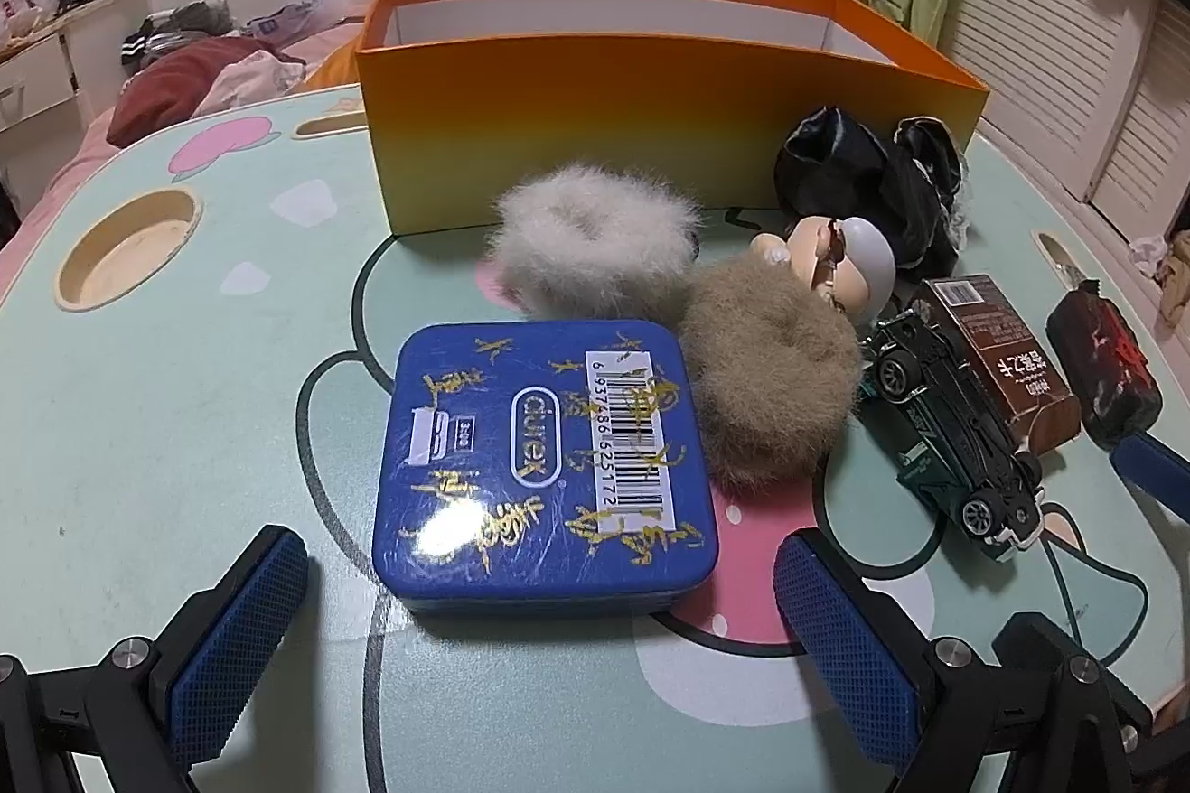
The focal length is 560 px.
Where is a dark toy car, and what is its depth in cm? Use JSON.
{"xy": [965, 464], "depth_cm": 11.3}
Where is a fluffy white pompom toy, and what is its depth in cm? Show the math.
Location: (584, 244)
Endpoints: (493, 237), (696, 246)
Size in the image = sqrt((696 - 493)**2 + (246 - 237)**2) = 203 px
Real size ~ 6.0 cm
Distance = focal length * real size / size in the image = 560 * 6.0 / 203 = 16.6 cm
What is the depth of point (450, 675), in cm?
11.2
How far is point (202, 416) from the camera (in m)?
0.15
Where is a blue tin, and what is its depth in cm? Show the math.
Location: (594, 415)
Endpoints: (382, 466), (704, 466)
Size in the image = 704 - 382 = 322 px
Real size ~ 7.1 cm
Distance = focal length * real size / size in the image = 560 * 7.1 / 322 = 12.3 cm
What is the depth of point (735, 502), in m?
0.14
